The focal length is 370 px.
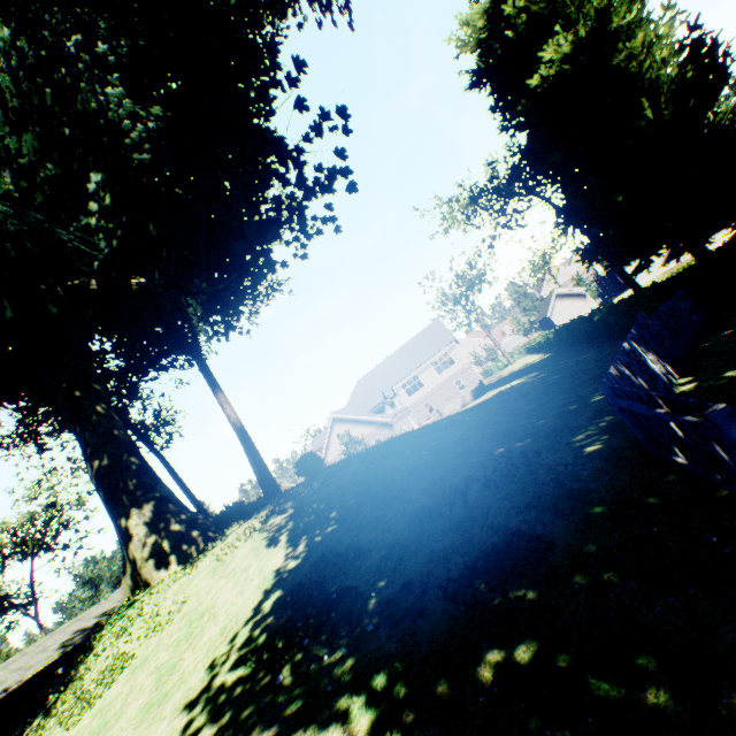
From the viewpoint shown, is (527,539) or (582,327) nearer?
(527,539)

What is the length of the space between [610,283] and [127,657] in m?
59.9

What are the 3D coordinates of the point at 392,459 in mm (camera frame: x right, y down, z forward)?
(805, 2975, 11977)

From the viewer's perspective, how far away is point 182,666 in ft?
23.2

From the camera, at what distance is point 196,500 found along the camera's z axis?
27516mm

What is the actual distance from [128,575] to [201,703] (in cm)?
1136

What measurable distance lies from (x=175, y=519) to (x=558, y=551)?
1410cm

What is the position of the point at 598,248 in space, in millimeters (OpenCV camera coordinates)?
(15733, -8121, 25109)

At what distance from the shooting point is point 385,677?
3.74 meters

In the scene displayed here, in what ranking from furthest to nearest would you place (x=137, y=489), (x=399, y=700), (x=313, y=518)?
(x=137, y=489), (x=313, y=518), (x=399, y=700)

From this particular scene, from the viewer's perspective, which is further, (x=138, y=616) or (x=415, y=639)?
(x=138, y=616)

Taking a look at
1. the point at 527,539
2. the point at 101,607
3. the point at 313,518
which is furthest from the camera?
the point at 101,607

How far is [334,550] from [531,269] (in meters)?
72.9

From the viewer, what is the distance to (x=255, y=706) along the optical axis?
14.9ft

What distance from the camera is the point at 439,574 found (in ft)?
16.3

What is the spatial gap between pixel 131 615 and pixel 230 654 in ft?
24.1

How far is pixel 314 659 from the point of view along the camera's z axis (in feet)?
15.8

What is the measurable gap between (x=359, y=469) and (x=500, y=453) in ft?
16.8

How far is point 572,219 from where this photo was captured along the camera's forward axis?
2444 cm

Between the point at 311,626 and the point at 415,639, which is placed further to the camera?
the point at 311,626

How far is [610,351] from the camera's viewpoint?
64.4 feet

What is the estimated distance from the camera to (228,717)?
4.75 meters

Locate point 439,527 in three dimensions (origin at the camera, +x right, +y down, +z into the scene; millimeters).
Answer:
(1261, 2795, 6457)
